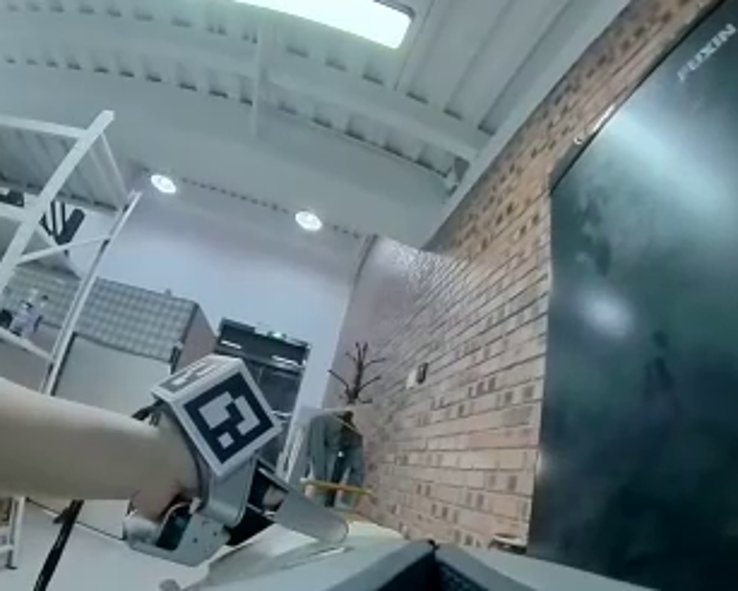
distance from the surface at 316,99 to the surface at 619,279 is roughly 248 centimetres
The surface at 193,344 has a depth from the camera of 290 centimetres.
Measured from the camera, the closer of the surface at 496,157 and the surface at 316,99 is the surface at 496,157.
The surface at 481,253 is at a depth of 151 centimetres.
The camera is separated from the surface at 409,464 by 149 centimetres.
